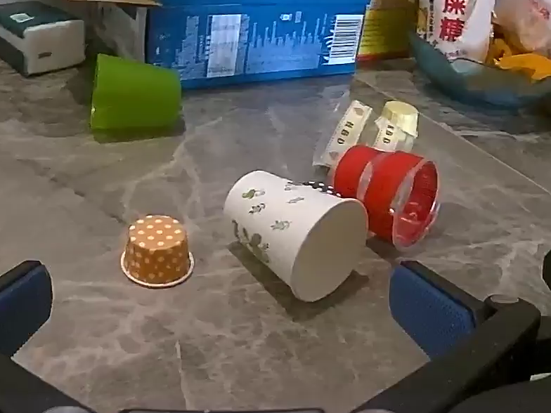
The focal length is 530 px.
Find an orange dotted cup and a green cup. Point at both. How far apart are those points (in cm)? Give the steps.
Orange dotted cup: at (154, 257), depth ≈ 32.2 cm
Green cup: at (135, 95), depth ≈ 48.3 cm
Difference in the image plane ≈ 12.2 cm
Depth difference = 48.3 − 32.2 = 16.1 cm
Distance = √(difference in the image plane² + depth difference²) = √(12.2² + 16.1²) = 20.2 cm
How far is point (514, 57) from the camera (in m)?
0.584
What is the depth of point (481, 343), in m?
0.077
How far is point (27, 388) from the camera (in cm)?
6.7
